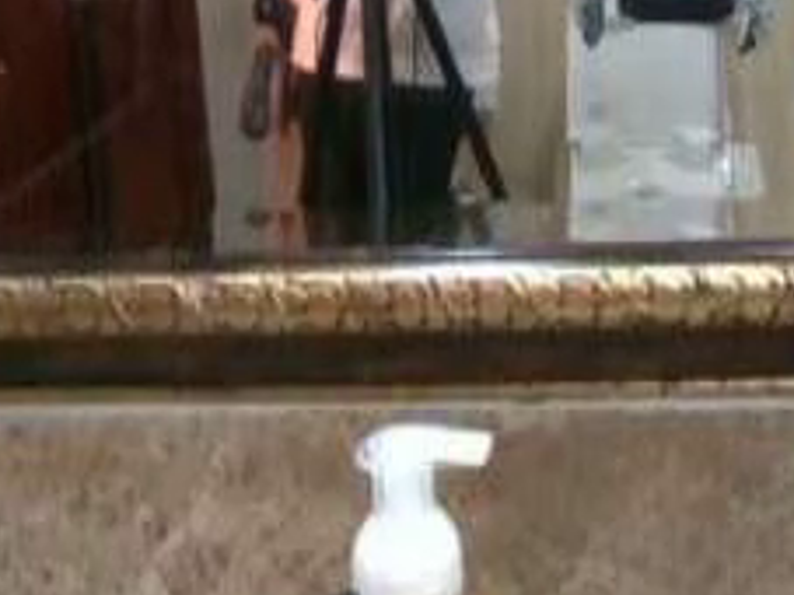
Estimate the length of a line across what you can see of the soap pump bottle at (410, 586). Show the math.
Actual size ≈ 3.8 cm
Endpoints: (353, 585), (461, 588)
Size in pixels = sqrt((461 - 353)^2 + (588 - 585)^2) = 108 px
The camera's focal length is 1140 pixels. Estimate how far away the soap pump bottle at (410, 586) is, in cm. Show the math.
Depth = focal length * actual size / size in pixels = 1140 * 3.8 / 108 = 40.1 cm
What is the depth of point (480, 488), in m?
0.50
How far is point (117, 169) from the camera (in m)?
1.85
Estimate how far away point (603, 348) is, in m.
0.48
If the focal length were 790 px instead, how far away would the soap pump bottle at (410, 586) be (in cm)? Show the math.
Depth = focal length * actual size / size in pixels = 790 * 3.8 / 108 = 27.8 cm
